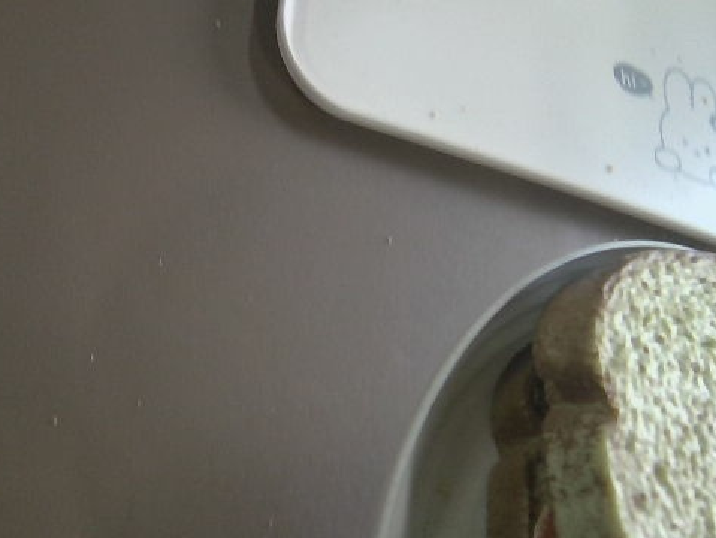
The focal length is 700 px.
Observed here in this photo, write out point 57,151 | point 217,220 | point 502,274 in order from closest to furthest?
1. point 57,151
2. point 217,220
3. point 502,274

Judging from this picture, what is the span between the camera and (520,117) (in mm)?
363

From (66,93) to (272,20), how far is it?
3.84 inches

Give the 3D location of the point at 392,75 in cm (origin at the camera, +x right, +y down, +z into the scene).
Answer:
(1.6, -9.2, 33.0)

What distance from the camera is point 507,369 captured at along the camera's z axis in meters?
0.198

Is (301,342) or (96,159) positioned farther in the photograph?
(301,342)

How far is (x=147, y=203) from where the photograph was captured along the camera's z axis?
26.7cm

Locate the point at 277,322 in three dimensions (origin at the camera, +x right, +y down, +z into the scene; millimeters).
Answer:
(-33, 22, 283)

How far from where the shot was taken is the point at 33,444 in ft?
0.766

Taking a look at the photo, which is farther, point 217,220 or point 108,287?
point 217,220

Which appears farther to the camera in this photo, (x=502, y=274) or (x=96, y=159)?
(x=502, y=274)

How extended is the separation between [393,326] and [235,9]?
0.155 m

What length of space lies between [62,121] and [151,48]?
0.163ft

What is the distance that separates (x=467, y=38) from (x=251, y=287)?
17.6 centimetres

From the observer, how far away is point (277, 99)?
0.301 m

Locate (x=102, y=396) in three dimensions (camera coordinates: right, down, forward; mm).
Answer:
(-92, 46, 246)

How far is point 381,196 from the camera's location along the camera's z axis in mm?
316

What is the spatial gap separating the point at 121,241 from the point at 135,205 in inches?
0.61

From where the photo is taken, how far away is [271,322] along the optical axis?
28.2cm

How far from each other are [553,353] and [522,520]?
41 millimetres

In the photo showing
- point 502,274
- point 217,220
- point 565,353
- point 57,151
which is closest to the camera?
point 565,353

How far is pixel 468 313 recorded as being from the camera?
1.074 ft

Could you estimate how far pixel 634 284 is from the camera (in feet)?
0.585
